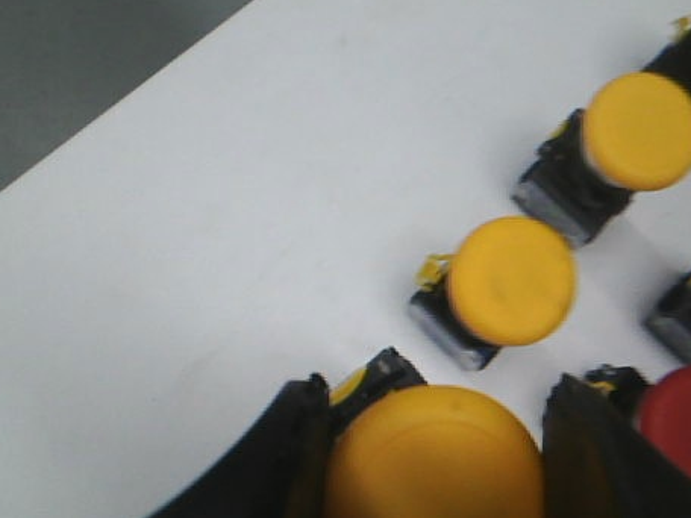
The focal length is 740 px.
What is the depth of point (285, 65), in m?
0.291
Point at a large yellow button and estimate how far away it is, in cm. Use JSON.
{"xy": [434, 479], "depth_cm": 11.5}
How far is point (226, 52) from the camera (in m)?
0.287
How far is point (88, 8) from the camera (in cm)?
107.5
